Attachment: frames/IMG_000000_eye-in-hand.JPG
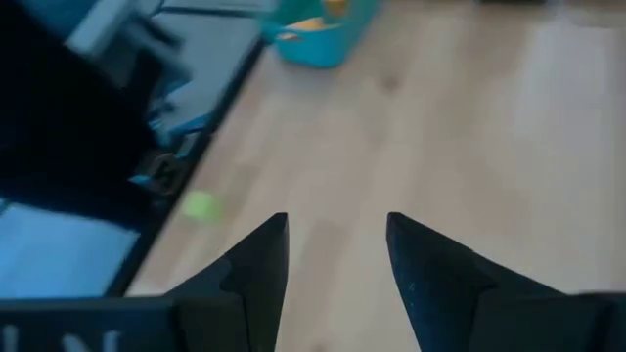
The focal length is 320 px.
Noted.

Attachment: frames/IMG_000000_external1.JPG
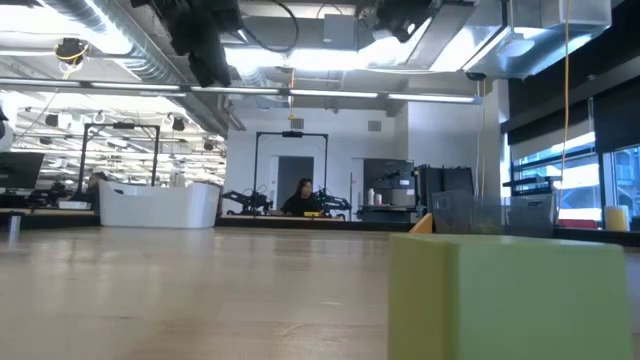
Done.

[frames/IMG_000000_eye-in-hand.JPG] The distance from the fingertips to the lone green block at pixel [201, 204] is thirty-one centimetres.
